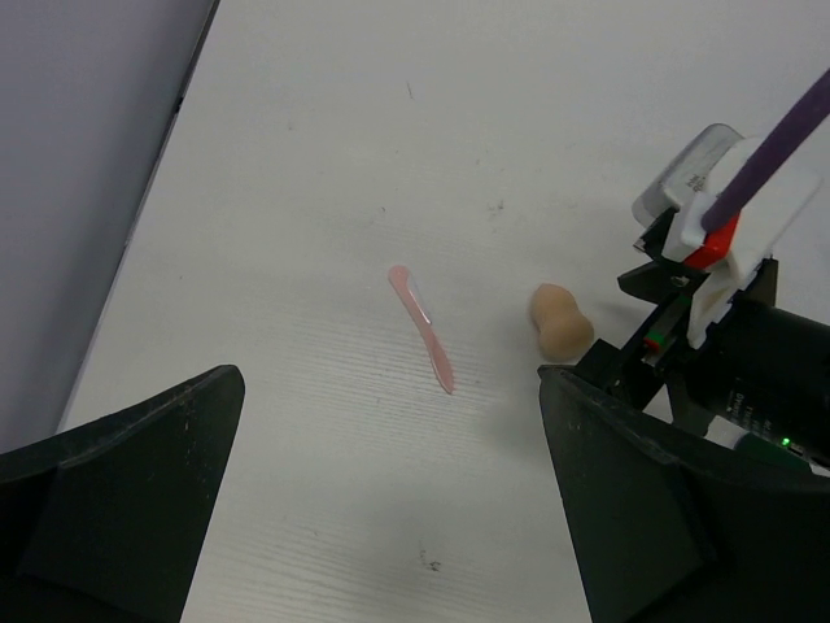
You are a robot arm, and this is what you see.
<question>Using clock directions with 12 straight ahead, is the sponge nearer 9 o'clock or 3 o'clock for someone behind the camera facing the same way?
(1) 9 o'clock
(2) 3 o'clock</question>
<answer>2</answer>
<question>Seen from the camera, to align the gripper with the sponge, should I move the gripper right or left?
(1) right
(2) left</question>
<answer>1</answer>
